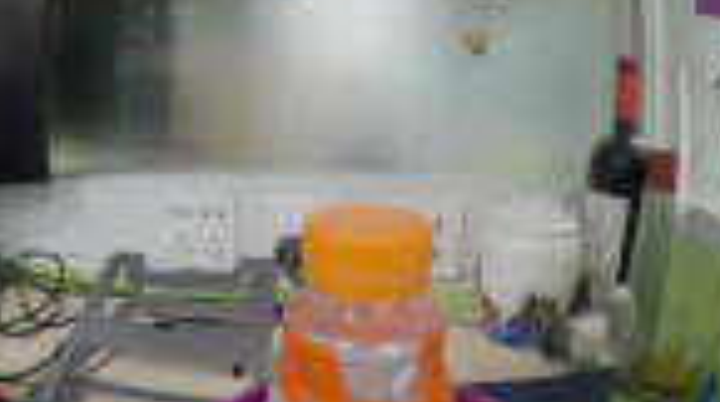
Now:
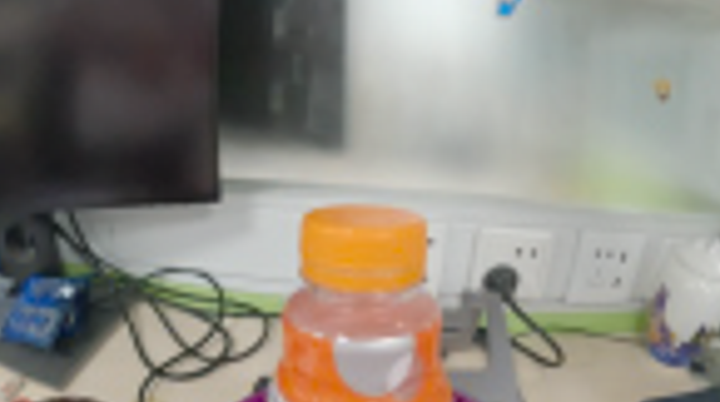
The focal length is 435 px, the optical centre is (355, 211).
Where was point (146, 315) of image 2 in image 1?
[10, 292]
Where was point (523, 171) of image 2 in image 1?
[318, 141]
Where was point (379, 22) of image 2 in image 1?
[177, 15]
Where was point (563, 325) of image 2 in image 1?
hidden
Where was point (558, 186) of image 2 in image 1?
[358, 154]
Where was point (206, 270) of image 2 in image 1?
[54, 252]
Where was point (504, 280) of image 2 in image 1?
[287, 250]
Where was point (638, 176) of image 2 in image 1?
[455, 138]
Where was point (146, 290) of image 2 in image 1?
[12, 270]
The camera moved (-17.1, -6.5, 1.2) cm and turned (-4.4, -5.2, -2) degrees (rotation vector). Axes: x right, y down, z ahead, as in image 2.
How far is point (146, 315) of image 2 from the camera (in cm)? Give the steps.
Match in image 1: (10, 292)
Lens distortion: too large to triangulate
Depth ≈ 46.2 cm
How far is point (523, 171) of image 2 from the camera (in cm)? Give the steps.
Match in image 1: (318, 141)
Lens distortion: too large to triangulate
Depth ≈ 42.8 cm
